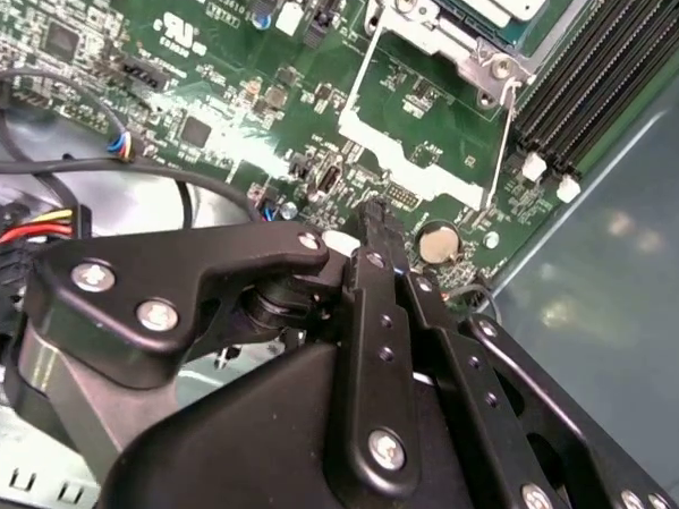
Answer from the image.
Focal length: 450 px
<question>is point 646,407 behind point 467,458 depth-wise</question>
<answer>Yes</answer>
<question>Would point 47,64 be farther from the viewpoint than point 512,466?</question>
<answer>Yes</answer>
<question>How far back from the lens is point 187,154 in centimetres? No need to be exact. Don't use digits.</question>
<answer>Twenty centimetres</answer>
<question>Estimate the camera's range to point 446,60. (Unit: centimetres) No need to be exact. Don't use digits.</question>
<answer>Eighteen centimetres</answer>
